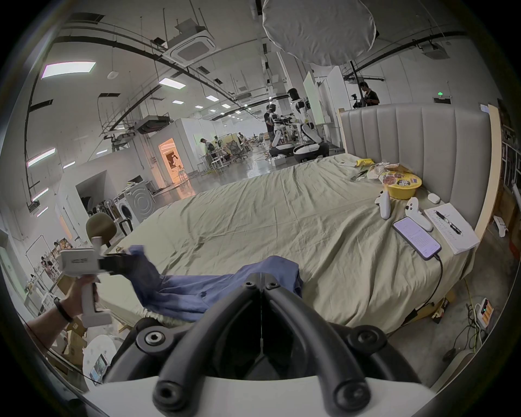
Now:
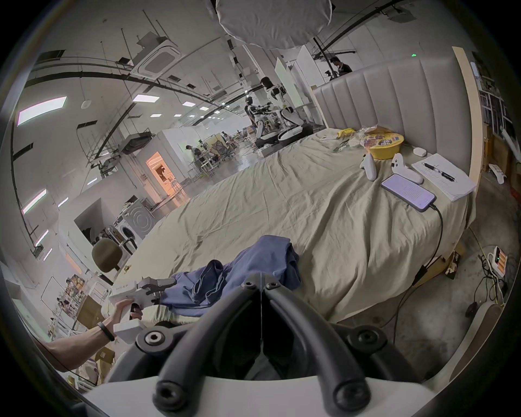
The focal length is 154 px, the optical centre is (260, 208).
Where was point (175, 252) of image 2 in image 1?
[173, 247]
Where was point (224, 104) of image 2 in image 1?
[246, 106]
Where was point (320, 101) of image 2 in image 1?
[345, 125]
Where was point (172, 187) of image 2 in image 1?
[178, 176]
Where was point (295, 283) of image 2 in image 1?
hidden
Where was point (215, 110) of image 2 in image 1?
[236, 110]
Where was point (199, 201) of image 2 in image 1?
[205, 199]
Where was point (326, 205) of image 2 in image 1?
[337, 236]
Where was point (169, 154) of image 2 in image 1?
[183, 142]
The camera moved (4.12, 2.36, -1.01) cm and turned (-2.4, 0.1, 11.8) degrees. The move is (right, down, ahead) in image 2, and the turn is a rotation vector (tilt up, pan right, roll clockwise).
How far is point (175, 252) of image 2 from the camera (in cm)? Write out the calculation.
Match in image 1: (173, 247)
Lens distortion: too large to triangulate
Depth ≈ 63.0 cm
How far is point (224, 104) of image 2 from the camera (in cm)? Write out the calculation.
Match in image 1: (246, 106)
Lens distortion: too large to triangulate
Depth ≈ 616.0 cm
